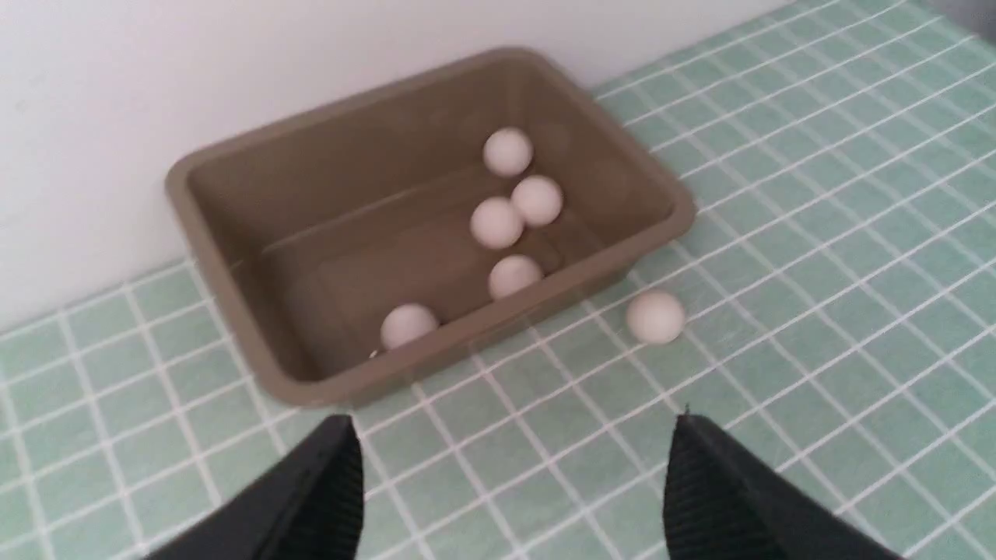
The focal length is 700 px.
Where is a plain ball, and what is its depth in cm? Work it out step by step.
Location: (655, 313)
Opposite edges: (626, 316), (685, 316)
Span in pixels = 685 - 626 = 59 px
Actual span: about 4.0 cm
Depth = focal length * actual span / span in pixels = 700 * 4.0 / 59 = 47.5 cm
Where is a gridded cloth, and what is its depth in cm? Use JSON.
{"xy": [818, 121], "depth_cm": 66.1}
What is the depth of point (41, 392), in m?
0.481
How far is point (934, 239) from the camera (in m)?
0.575
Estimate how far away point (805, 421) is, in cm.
47.7
